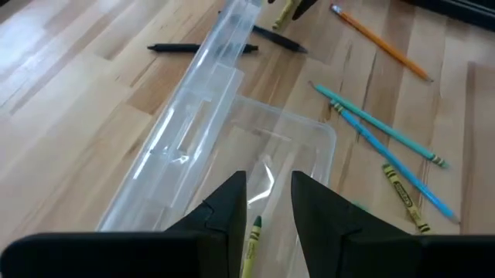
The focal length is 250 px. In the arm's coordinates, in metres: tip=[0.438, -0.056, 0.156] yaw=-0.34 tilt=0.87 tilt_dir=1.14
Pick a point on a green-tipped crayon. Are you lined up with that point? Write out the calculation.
Green-tipped crayon: pixel (250, 241)
Where the gripper would land if it went straight down: (243, 238)
Offset right in the picture ≈ 0.007 m
Offset up in the picture ≈ -0.003 m
Picture right, in the arm's axes = (cos(yaw), sin(yaw)) = (cos(-0.34), sin(-0.34)) = (0.943, -0.333)
Picture up, in the arm's axes = (-sin(yaw), cos(yaw)) = (0.333, 0.943)
Move = offset right × picture right + offset up × picture up = 0.007 × (0.943, -0.333) + (-0.003) × (0.333, 0.943) = (0.006, -0.005) m
Goal = tip + move = (0.438, -0.056) + (0.006, -0.005) = (0.444, -0.061) m
Distance to move = √(0.006² + (-0.005)²) = 0.008 m
Lined up (within 0.02 m)? 0.008 < 0.02, so yes
